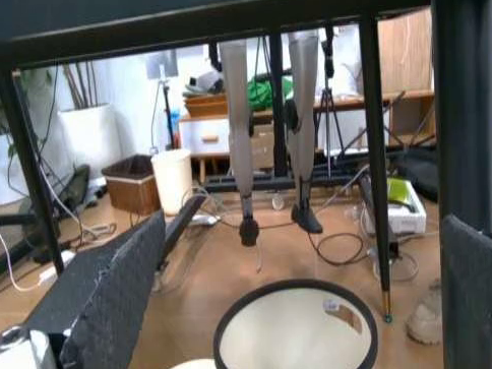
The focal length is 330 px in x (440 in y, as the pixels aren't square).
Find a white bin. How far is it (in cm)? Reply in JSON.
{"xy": [296, 344], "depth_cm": 58.6}
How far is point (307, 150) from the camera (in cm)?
129.4
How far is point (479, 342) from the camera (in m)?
0.328
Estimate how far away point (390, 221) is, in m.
1.671
